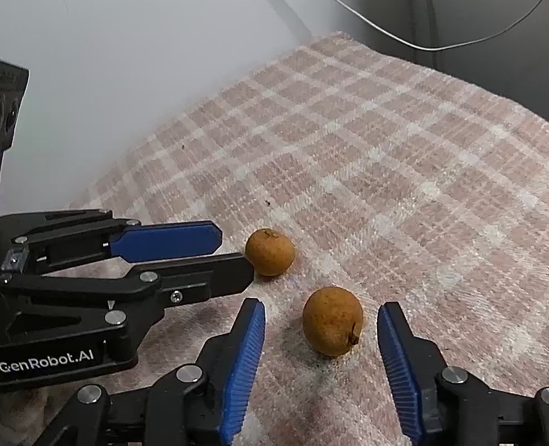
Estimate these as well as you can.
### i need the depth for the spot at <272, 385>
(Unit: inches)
Roughly 5.6 inches

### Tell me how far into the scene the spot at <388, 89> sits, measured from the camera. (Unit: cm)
Roughly 26.3 centimeters

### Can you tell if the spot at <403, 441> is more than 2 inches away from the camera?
Yes

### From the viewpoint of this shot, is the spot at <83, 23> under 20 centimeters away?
No

